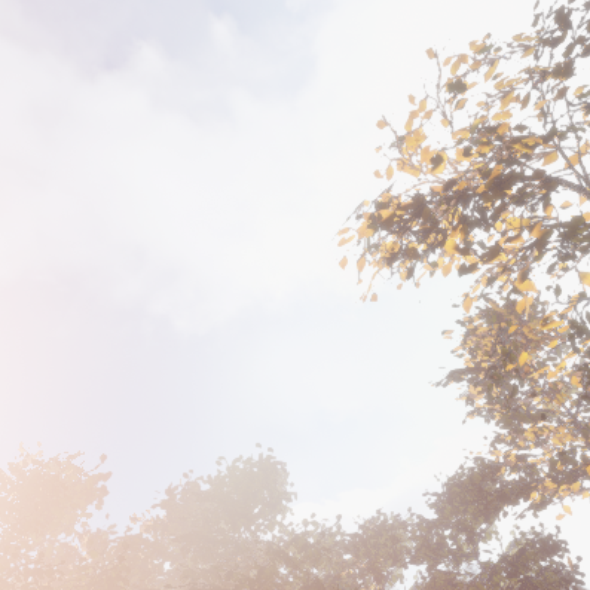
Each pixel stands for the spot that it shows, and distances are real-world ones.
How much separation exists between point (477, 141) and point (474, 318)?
101 ft

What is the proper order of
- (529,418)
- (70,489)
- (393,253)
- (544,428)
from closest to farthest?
(393,253) < (529,418) < (544,428) < (70,489)

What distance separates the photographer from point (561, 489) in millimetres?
42786

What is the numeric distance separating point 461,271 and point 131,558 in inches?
2399

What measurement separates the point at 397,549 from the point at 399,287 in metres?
39.0

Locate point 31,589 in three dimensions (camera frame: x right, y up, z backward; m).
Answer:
(-24.05, -26.93, -41.19)

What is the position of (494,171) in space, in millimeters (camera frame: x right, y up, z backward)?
(8959, 5503, -22132)

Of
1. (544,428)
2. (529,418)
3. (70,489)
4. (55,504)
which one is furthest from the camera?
(70,489)

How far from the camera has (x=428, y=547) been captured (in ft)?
159

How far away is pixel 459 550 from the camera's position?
45313mm

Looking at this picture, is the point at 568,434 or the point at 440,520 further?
the point at 440,520

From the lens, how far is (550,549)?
43.7 metres

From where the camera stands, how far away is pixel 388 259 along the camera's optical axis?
2799 cm

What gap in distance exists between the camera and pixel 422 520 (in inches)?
1827

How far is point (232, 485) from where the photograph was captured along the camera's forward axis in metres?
47.8

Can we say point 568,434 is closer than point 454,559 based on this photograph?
Yes

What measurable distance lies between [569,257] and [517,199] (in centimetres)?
390

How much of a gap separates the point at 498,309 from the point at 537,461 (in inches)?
596

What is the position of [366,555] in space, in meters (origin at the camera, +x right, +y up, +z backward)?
(7.90, -28.89, -51.38)

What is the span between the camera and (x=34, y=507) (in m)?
47.3

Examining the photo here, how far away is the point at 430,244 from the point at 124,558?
145 feet

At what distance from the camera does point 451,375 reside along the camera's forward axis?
5263 centimetres

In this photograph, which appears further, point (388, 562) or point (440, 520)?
point (388, 562)
